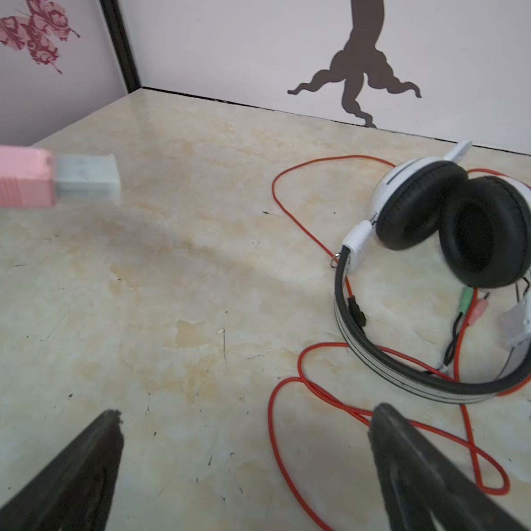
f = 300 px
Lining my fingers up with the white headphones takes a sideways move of 21.7 cm right.
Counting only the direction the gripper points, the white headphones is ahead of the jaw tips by 17.8 cm.
